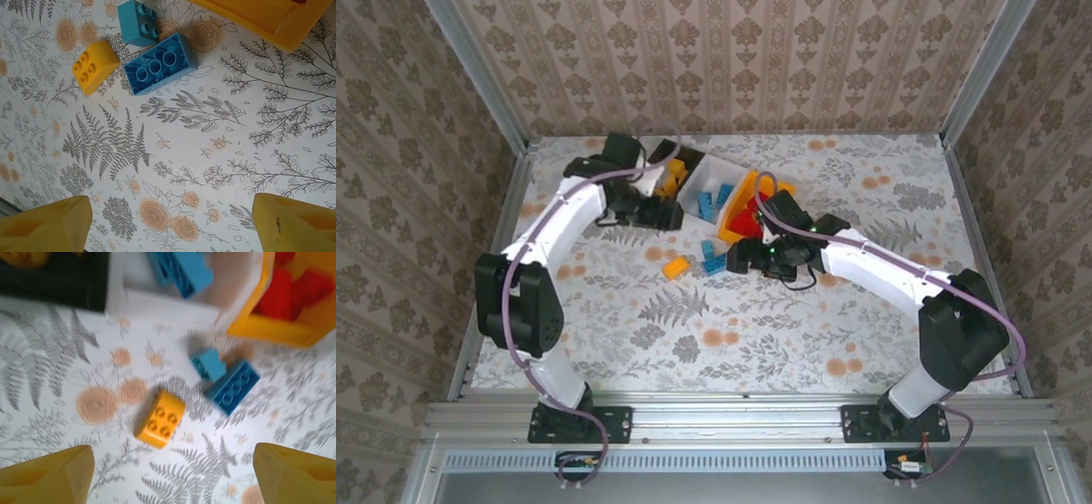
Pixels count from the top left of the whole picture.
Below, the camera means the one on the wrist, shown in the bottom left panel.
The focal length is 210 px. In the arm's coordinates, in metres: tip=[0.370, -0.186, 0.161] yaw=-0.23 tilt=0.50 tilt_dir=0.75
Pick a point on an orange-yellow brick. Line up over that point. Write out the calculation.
Orange-yellow brick: at (160, 418)
Spot straight below the gripper: (136, 404)
Gap right in the picture ≈ 0.023 m
Gap up in the picture ≈ -0.013 m
Picture right, in the arm's axes = (cos(yaw), sin(yaw)) = (cos(-0.23), sin(-0.23)) = (0.974, -0.228)
Picture up, in the arm's axes = (-sin(yaw), cos(yaw)) = (0.228, 0.974)
Move = gap right · picture right + gap up · picture up = 0.023 · (0.974, -0.228) + (-0.013) · (0.228, 0.974) = (0.019, -0.018) m
Target = tip + move = (0.370, -0.186) + (0.019, -0.018) = (0.389, -0.204) m
Distance to move = √(0.019² + (-0.018)²) = 0.026 m
Lined up before moving (within 0.02 m)? 0.026 ≥ 0.02, so no
